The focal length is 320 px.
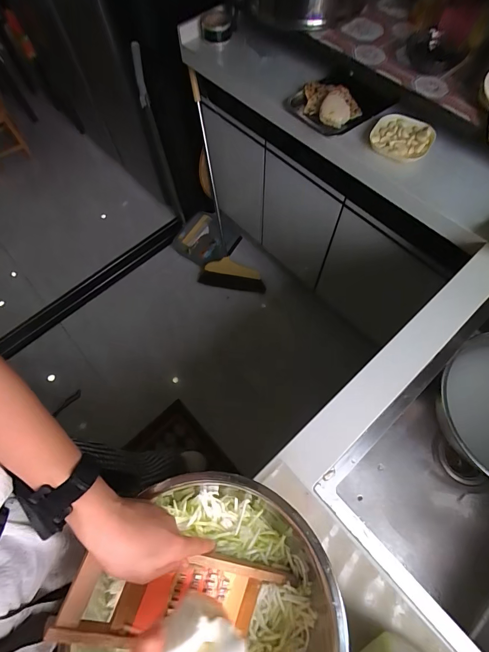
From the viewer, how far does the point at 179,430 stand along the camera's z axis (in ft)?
4.30

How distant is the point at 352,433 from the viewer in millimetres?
523

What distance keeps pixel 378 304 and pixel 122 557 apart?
47.07 inches

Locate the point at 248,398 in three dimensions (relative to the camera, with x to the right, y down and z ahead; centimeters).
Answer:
(1.9, 35.4, 158.7)

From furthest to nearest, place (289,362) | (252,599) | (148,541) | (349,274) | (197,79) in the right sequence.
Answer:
(289,362), (349,274), (197,79), (252,599), (148,541)

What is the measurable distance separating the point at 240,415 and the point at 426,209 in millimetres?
1164

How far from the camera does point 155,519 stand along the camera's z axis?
1.126 feet

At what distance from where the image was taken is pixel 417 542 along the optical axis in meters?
0.65

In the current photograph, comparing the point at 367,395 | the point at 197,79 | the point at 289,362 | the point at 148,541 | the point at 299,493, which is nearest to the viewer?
the point at 148,541

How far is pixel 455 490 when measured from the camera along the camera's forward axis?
26.66 inches

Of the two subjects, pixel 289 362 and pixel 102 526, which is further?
pixel 289 362

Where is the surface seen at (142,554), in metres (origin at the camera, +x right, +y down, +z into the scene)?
(-0.099, 0.222, 0.315)

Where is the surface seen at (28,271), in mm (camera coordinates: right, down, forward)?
(-1176, -298, 1768)

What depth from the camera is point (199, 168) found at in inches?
54.43

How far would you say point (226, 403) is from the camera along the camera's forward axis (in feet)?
5.22

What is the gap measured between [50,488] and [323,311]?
1286 millimetres

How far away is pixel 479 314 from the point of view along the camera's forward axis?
616mm

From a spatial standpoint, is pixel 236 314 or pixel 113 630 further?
pixel 236 314

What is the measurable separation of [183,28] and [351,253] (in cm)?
81.0

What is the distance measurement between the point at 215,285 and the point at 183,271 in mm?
180

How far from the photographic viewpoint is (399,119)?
2.614ft

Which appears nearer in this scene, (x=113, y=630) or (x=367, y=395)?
(x=113, y=630)

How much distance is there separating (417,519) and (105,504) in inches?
25.25
